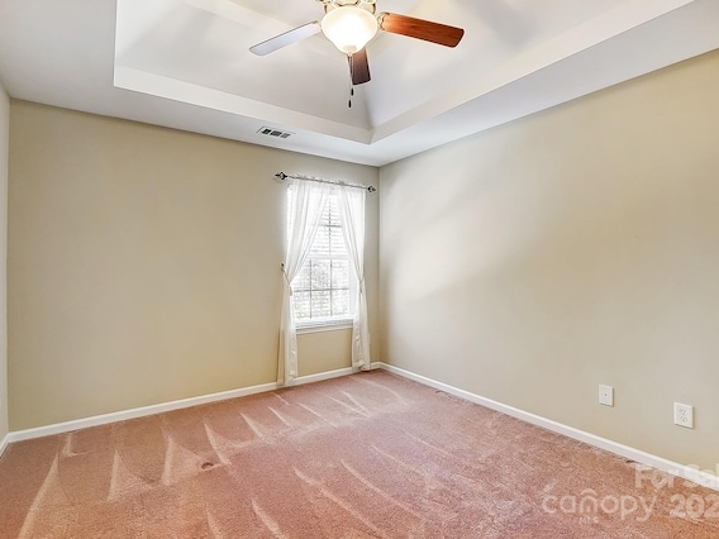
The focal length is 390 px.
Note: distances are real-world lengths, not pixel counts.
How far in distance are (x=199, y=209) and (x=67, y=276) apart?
3.63ft

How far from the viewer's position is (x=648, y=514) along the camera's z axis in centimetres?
191

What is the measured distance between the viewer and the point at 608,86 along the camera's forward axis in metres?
2.54

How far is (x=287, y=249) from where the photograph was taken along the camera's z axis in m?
3.92

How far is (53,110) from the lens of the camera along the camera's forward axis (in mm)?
2853

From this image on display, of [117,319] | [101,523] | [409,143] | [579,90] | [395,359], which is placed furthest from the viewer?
[395,359]

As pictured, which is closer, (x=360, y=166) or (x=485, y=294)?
(x=485, y=294)

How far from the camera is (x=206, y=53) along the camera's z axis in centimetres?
271

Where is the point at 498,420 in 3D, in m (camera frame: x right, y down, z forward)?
(1.10, 1.20, 3.06)

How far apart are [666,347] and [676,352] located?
0.05 m

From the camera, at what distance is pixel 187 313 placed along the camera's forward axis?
341cm

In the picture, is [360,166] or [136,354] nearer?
[136,354]

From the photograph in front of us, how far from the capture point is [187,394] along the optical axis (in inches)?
134

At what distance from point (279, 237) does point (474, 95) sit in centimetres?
218

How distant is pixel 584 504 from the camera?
1.99 metres

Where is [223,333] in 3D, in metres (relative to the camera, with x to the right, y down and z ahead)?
(-1.26, 0.59, 3.58)

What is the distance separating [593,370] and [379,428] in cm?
158

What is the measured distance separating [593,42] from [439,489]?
2588 mm

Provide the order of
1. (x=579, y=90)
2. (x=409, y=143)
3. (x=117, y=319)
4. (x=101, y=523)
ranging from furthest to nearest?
(x=409, y=143)
(x=117, y=319)
(x=579, y=90)
(x=101, y=523)

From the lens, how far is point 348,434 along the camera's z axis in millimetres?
2834

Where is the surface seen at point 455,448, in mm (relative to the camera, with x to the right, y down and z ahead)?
(648, 1214, 2607)

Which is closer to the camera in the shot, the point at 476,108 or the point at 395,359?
the point at 476,108

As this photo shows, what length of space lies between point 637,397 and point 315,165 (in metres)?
3.39
